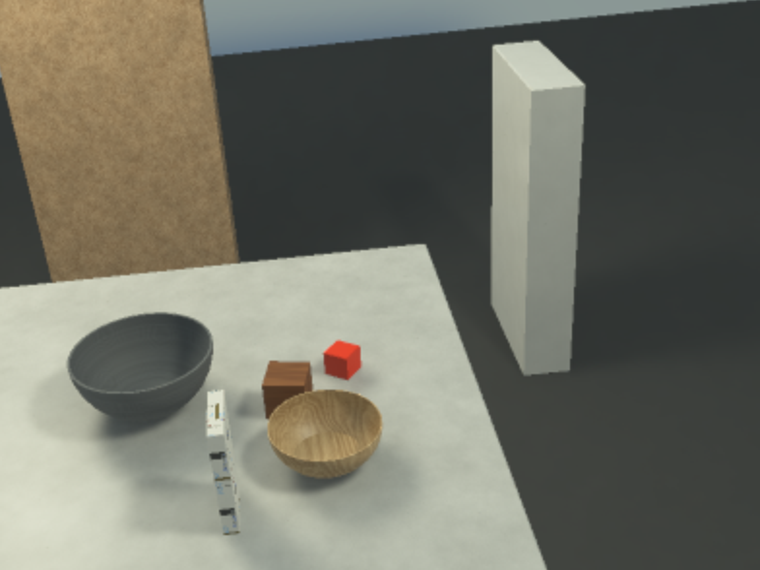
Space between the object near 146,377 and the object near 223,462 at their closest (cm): 10
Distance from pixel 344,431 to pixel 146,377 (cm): 26
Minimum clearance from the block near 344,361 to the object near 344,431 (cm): 8
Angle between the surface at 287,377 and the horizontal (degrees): 2
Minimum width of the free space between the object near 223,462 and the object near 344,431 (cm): 4
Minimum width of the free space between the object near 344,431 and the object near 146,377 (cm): 10
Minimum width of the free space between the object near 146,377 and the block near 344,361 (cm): 13
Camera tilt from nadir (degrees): 60
